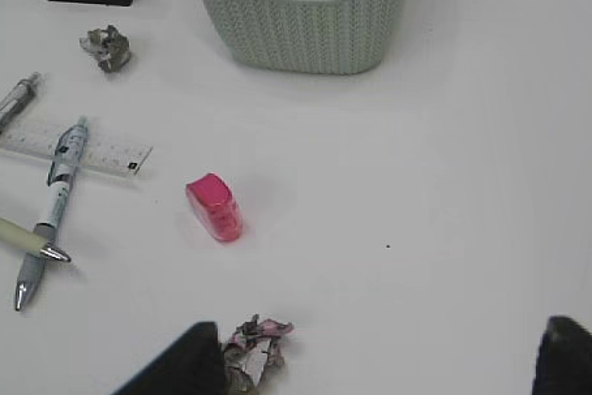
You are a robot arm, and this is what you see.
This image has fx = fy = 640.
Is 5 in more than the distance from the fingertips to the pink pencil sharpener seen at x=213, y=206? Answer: no
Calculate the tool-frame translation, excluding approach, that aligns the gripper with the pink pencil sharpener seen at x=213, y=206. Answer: 3.6 in to the left, then 3.2 in down
